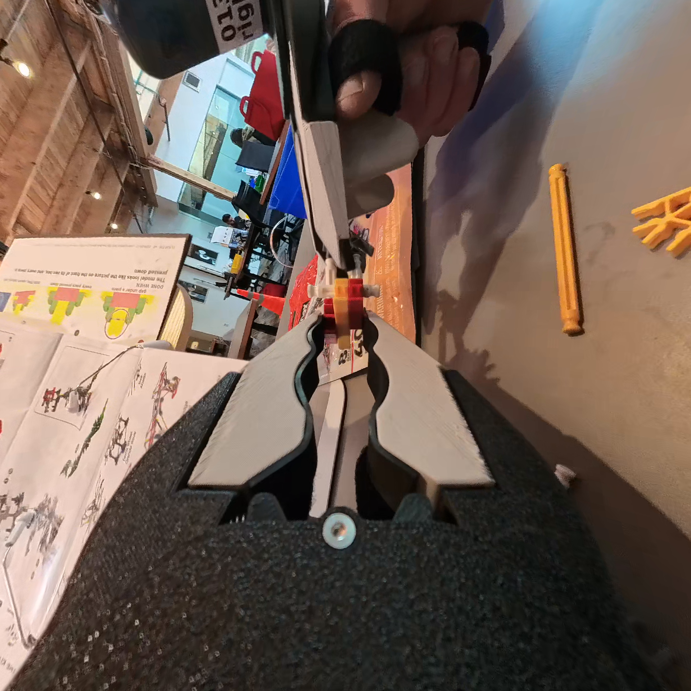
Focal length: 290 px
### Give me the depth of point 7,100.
3.15 m

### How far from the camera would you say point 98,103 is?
4.56 m

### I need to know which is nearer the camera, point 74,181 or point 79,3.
point 79,3

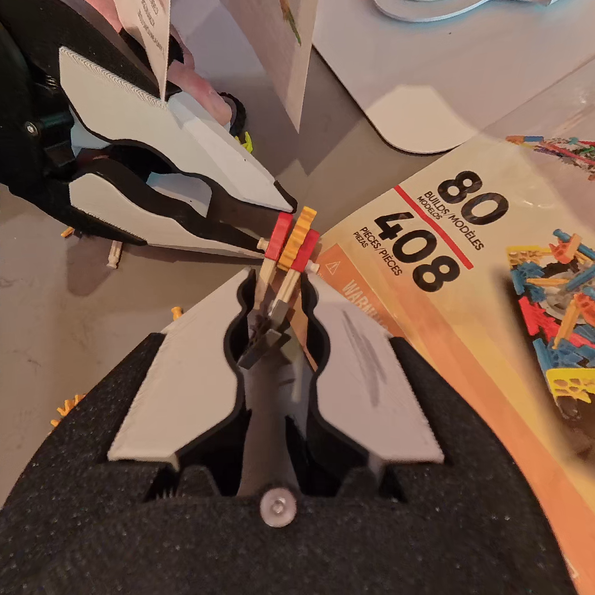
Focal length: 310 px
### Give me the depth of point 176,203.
0.16 m

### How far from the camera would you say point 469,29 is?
0.19 m

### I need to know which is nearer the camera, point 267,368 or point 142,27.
point 142,27

